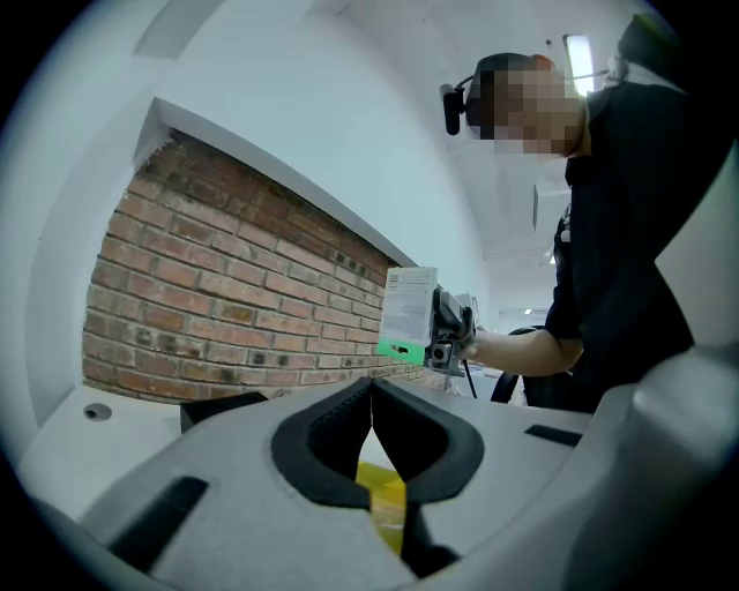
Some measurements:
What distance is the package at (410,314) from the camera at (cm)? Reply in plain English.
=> Roughly 22.0 centimetres from the viewpoint.
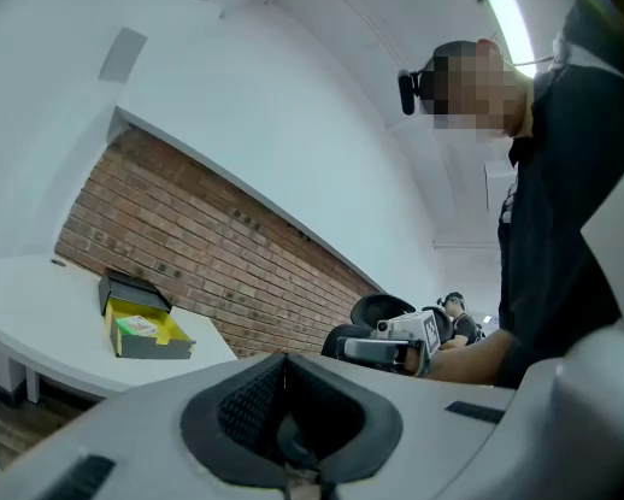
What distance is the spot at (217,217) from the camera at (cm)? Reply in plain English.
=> Roughly 84.2 centimetres from the viewpoint.
